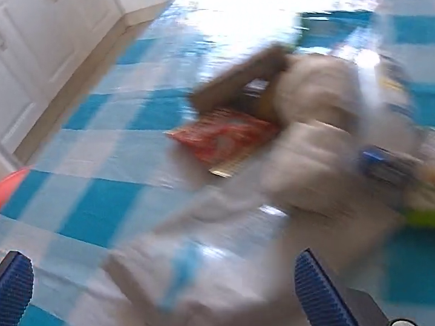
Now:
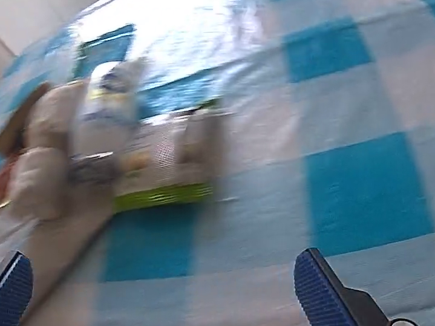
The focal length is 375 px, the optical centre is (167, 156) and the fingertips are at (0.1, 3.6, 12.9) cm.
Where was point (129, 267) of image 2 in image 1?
[413, 289]
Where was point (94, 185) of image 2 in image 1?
[373, 187]
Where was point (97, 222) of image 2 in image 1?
[375, 231]
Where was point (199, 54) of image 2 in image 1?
out of view
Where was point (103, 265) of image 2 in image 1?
[383, 281]
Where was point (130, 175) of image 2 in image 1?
[429, 188]
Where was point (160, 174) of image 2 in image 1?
out of view
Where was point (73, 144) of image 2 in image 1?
[367, 133]
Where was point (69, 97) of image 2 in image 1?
[349, 75]
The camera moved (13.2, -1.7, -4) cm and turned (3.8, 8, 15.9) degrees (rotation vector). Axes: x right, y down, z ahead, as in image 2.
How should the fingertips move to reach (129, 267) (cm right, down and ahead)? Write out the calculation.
Same point in image 1: (413, 289)
Lens distortion: too large to triangulate
Estimated depth ≈ 19.2 cm
Right of the camera ≈ -2.0 cm
Down from the camera ≈ 5.9 cm
Offset = (right, down, depth) − fingertips = (-2.0, 5.9, 19.2) − (0.1, 3.6, 12.9) = (-2.1, 2.3, 6.3) cm
Between the fingers? no
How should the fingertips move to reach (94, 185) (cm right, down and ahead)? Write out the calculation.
Same point in image 1: (373, 187)
Lens distortion: too large to triangulate
Estimated depth ≈ 22.4 cm
Right of the camera = (x − centre x) × depth / focal length = (94 − 167) × 22.4 / 375 = -4.4 cm
Down from the camera = (y − centre y) × depth / focal length = (185 − 156) × 22.4 / 375 = 1.7 cm
Offset = (right, down, depth) − fingertips = (-4.4, 1.7, 22.4) − (0.1, 3.6, 12.9) = (-4.5, -1.9, 9.5) cm
Between the fingers? no
